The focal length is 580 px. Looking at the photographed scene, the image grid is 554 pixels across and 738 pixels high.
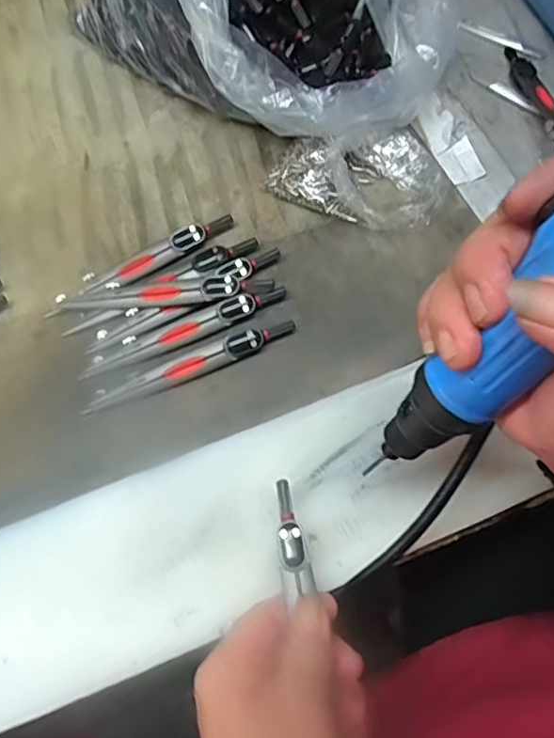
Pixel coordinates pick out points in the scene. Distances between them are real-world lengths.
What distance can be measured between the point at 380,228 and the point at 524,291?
0.223 meters

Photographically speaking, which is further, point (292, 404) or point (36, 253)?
point (36, 253)

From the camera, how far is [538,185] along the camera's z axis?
177 mm

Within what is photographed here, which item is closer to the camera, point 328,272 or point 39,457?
point 39,457

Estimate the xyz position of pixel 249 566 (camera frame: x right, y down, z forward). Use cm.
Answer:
(-1.4, 10.1, 29.8)

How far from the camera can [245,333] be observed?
1.133 feet

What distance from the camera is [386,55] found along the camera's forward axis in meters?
0.416

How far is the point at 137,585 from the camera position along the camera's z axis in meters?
0.296

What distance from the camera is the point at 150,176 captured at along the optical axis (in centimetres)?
41.3

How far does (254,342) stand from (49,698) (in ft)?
0.685

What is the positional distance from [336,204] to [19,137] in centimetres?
24.1

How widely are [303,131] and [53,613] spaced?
0.315 metres

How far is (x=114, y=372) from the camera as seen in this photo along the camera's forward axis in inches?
13.64

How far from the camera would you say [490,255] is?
0.189 metres

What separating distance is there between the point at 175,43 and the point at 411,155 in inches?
6.78

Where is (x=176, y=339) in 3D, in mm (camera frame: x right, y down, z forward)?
(-60, -18, 350)

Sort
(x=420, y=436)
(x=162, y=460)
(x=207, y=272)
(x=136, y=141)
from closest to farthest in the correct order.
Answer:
(x=420, y=436)
(x=162, y=460)
(x=207, y=272)
(x=136, y=141)

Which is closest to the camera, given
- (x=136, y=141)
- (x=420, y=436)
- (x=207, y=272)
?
(x=420, y=436)

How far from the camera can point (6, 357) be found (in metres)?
0.364

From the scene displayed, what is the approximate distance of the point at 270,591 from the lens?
292 mm

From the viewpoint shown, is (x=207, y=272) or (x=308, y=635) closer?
(x=308, y=635)

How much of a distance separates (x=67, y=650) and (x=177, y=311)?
19.1cm

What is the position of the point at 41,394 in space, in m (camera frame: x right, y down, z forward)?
(-0.142, 0.015, 0.352)
